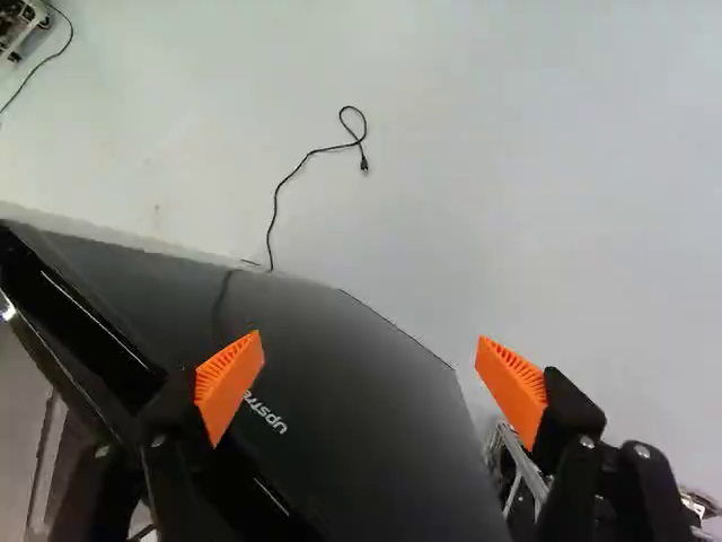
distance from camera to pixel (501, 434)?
71.2 cm
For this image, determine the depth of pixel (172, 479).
8.9 cm
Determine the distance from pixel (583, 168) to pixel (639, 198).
18.1 cm
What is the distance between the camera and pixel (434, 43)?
100.2 cm
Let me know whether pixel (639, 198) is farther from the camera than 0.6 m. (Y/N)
Y
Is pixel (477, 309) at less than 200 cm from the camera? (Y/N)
Y
